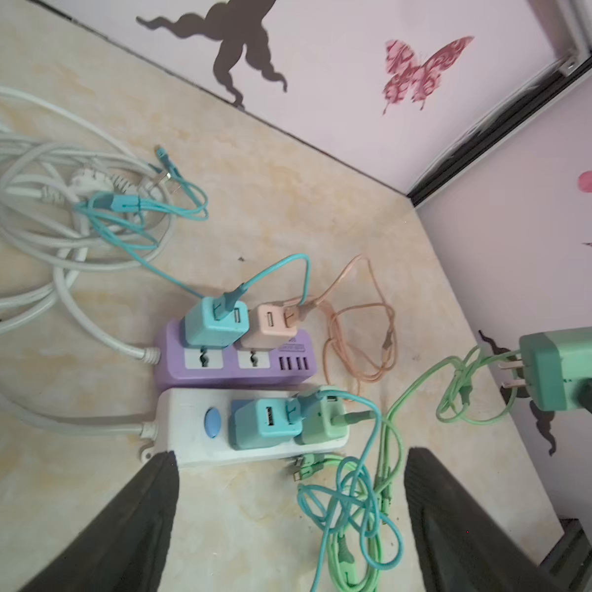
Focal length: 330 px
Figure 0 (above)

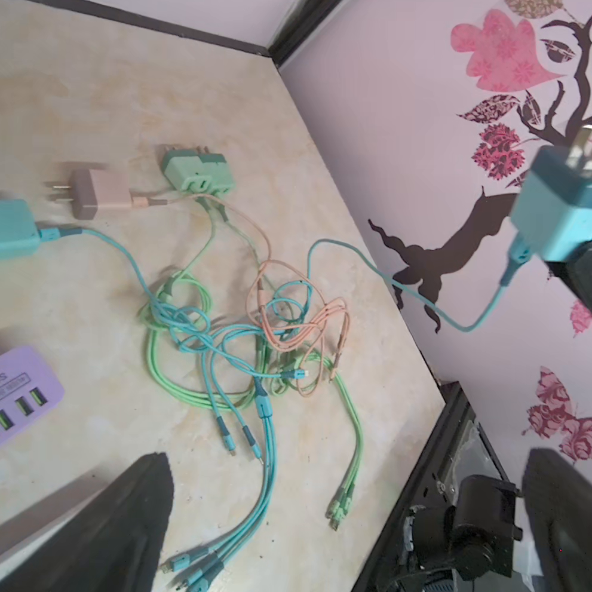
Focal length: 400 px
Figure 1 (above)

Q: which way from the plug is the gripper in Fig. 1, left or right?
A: Right
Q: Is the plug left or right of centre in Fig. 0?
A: Right
